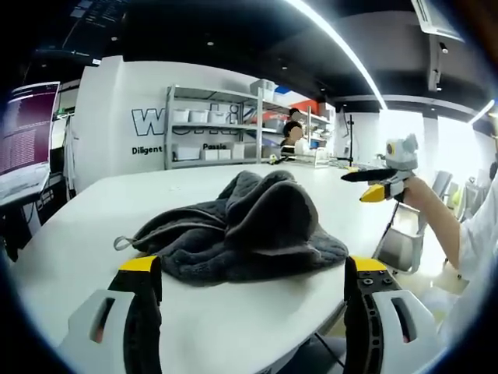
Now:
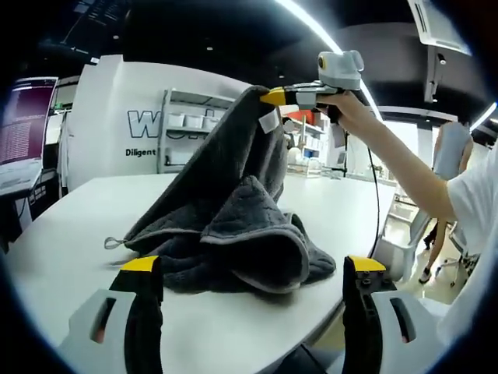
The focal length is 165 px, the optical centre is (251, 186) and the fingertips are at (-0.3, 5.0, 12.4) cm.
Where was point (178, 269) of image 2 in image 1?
[195, 262]
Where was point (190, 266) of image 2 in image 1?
[206, 259]
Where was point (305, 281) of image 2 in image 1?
[319, 267]
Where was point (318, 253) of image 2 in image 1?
[331, 240]
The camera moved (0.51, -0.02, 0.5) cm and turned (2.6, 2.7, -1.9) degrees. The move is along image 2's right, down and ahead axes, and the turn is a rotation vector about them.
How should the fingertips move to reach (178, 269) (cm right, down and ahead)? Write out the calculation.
Match in image 1: (195, 262)
Lens distortion: too large to triangulate
Depth: about 16.3 cm
Right of the camera: about -8.6 cm
Down from the camera: about 9.8 cm
From the fingertips = (right, down, depth) - fingertips = (-8.6, 9.8, 16.3) - (-0.3, 5.0, 12.4) = (-8.3, 4.8, 3.9) cm
Between the fingers? no
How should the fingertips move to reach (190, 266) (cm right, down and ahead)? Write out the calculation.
Match in image 1: (206, 259)
Lens distortion: too large to triangulate
Depth: about 16.9 cm
Right of the camera: about -7.3 cm
Down from the camera: about 9.4 cm
From the fingertips = (right, down, depth) - fingertips = (-7.3, 9.4, 16.9) - (-0.3, 5.0, 12.4) = (-7.0, 4.4, 4.5) cm
Between the fingers? no
